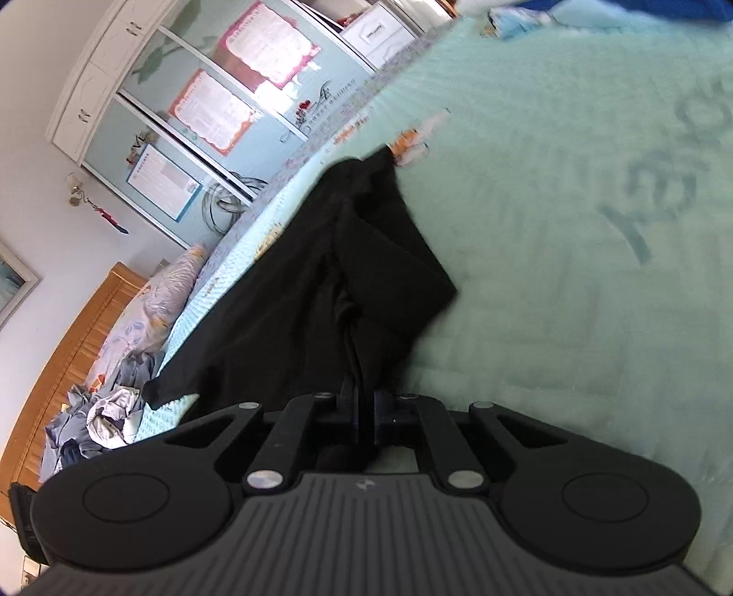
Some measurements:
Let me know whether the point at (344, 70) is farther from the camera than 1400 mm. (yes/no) Yes.
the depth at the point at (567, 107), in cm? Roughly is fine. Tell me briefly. In camera coordinates, the point at (567, 107) has a depth of 17 cm.
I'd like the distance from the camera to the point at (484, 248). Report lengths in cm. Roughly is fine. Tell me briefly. The range from the camera to the point at (484, 248) is 17 cm.
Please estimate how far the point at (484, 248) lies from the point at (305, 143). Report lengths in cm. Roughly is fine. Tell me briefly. From the point at (484, 248) to the point at (305, 143) it is 145 cm.
